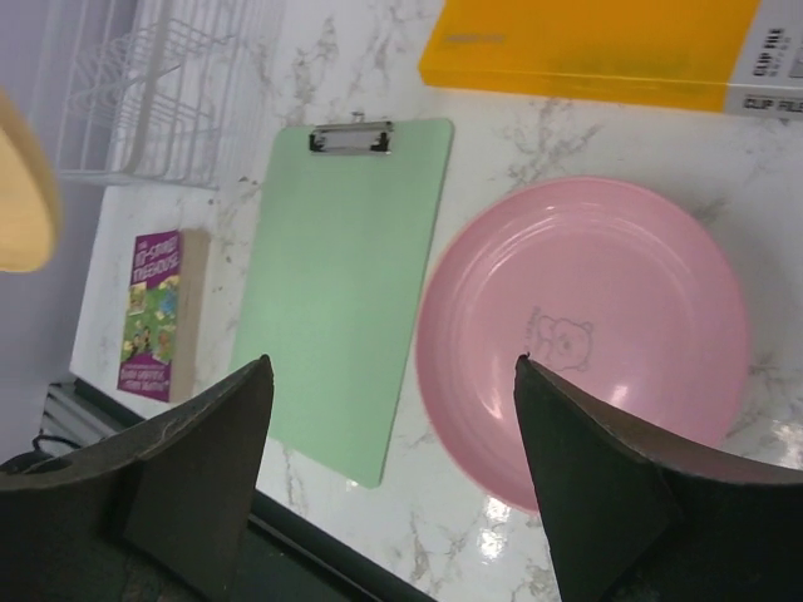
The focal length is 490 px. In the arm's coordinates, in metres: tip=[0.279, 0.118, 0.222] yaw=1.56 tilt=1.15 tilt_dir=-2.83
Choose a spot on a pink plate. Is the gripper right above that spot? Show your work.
Pink plate: pixel (586, 275)
Spot straight below the gripper: (578, 380)
Gap right in the image ~ 0.012 m
Gap up in the image ~ 0.066 m
Image right, in the arm's axes = (cos(yaw), sin(yaw)) = (cos(1.56), sin(1.56)) = (0.011, 1.000)
Image up, in the arm's axes = (-sin(yaw), cos(yaw)) = (-1.000, 0.011)
Move = gap right * image right + gap up * image up = 0.012 * (0.011, 1.000) + 0.066 * (-1.000, 0.011) = (-0.066, 0.013) m
Goal = tip + move = (0.279, 0.118) + (-0.066, 0.013) = (0.213, 0.131) m
Distance to move = sqrt((-0.066)**2 + 0.013**2) = 0.067 m
Lined up (within 0.02 m)? 0.067 >= 0.02, so no
